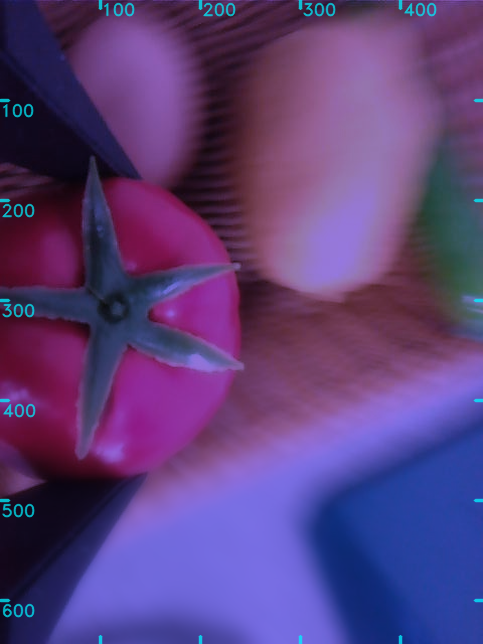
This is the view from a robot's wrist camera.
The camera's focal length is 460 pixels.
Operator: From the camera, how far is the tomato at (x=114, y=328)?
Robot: 10.2cm
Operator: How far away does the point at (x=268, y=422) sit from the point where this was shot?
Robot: 18.6cm
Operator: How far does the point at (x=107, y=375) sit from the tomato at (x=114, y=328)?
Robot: 1.1cm
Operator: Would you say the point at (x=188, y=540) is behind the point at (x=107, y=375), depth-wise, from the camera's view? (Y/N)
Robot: Y
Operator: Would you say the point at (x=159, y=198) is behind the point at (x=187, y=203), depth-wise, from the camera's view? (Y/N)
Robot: N
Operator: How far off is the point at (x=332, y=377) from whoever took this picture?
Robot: 19.5cm
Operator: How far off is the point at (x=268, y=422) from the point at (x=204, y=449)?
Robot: 2.8cm
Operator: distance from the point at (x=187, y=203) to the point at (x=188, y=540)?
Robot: 18.3cm
